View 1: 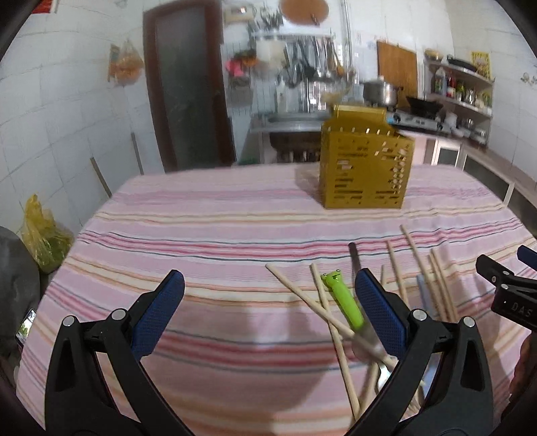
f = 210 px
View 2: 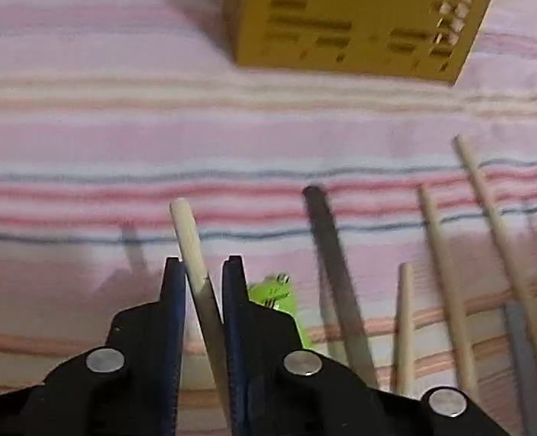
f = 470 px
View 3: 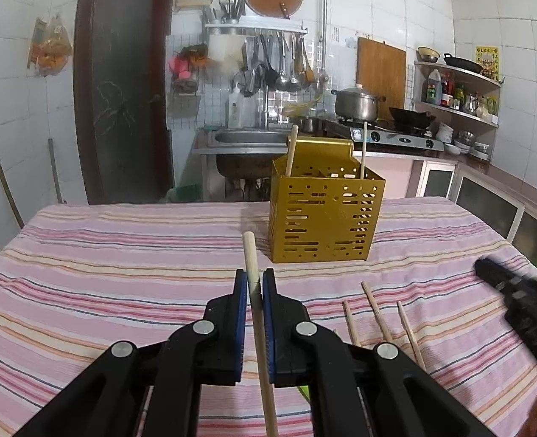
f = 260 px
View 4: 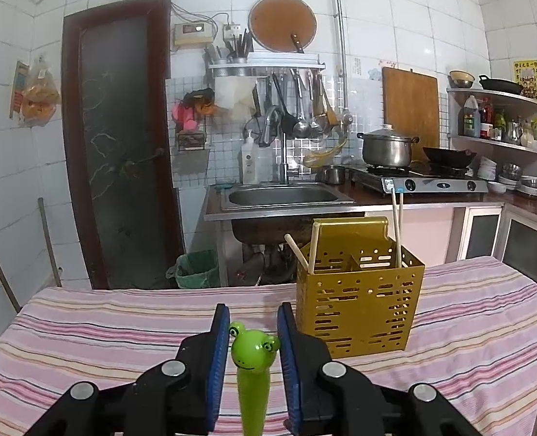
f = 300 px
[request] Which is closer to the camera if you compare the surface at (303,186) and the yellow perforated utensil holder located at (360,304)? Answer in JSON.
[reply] {"estimate": "yellow perforated utensil holder located at (360,304)"}
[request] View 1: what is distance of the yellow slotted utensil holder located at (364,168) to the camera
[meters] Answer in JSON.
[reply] {"estimate_m": 0.294}
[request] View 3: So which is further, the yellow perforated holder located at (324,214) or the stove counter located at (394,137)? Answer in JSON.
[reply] {"estimate": "stove counter"}
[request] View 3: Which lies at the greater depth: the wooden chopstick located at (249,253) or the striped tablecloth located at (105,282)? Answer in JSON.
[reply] {"estimate": "striped tablecloth"}
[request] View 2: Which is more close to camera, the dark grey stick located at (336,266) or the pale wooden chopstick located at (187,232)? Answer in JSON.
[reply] {"estimate": "pale wooden chopstick"}
